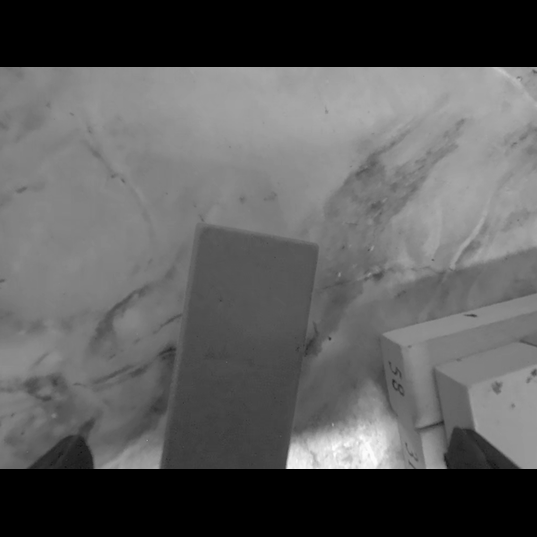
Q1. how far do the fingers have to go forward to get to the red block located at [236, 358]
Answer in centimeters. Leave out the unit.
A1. 0.9

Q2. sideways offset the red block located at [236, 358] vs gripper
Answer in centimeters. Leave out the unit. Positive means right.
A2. -0.9

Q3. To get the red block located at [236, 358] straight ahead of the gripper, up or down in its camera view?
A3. up

